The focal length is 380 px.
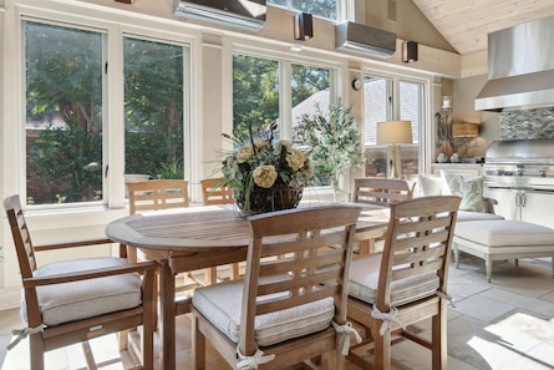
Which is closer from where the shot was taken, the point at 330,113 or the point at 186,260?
the point at 186,260

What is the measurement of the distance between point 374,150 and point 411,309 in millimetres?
3830

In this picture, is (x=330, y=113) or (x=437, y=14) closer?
(x=330, y=113)

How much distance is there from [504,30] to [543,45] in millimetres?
558

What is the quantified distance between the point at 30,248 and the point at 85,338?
1.80ft

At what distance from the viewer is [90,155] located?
3.24 metres

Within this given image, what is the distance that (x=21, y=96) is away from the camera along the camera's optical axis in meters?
2.85

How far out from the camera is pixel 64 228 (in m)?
3.06

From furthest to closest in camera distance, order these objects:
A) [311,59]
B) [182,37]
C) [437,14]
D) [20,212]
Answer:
[437,14] → [311,59] → [182,37] → [20,212]

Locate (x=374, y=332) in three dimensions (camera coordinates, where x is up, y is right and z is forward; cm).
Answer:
(-67, 44, 185)

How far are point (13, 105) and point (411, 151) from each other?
5242 millimetres

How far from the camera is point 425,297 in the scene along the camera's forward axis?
200 centimetres

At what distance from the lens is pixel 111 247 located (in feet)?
10.9

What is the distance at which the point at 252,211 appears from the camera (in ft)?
7.21

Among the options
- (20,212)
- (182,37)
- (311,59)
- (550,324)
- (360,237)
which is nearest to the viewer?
(20,212)

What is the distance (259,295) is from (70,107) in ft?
8.67

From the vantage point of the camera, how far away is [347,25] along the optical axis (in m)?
4.51

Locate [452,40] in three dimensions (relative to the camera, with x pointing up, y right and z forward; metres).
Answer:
(2.28, 2.74, 6.00)

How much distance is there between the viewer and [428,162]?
20.1 feet

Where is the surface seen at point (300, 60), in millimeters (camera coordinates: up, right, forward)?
(1535, 284, 4598)

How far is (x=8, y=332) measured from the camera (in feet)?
8.15

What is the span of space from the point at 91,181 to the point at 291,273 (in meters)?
2.49
